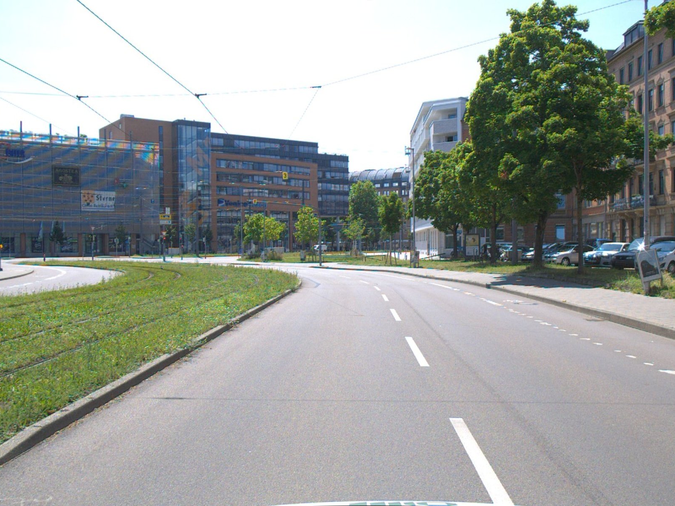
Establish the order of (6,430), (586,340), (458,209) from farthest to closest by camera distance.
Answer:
1. (458,209)
2. (586,340)
3. (6,430)

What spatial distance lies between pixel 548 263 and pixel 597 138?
1256 centimetres

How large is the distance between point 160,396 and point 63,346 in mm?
3937

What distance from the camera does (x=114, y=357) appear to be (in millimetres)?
9006

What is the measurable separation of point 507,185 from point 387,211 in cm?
2648

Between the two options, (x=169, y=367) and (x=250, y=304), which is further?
(x=250, y=304)

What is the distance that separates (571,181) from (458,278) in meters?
9.29

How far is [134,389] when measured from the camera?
296 inches

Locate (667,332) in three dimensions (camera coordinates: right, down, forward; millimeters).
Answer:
(6380, 1459, 12917)

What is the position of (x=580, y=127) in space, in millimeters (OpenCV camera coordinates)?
(10515, -5181, 28991)

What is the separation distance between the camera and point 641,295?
792 inches

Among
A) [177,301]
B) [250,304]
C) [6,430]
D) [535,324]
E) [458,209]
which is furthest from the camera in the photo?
[458,209]

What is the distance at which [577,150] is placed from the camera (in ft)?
90.4

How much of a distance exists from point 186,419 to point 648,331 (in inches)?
424

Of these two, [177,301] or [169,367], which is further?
[177,301]

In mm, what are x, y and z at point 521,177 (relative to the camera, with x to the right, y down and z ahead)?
(7854, -3066, 28700)

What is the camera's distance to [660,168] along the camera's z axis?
183ft

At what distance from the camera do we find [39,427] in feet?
18.2

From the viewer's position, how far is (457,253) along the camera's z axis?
71637 mm

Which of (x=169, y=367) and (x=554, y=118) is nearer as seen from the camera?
(x=169, y=367)

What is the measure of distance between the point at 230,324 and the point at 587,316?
30.3 feet

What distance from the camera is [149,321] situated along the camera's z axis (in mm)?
13870

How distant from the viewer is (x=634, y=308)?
1640 centimetres
